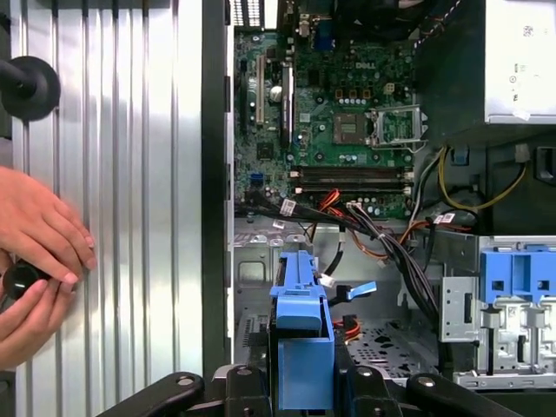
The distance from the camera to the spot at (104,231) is 461 millimeters.
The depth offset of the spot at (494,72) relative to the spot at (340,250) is -93 millimeters.
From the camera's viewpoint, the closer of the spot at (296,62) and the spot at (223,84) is the spot at (223,84).
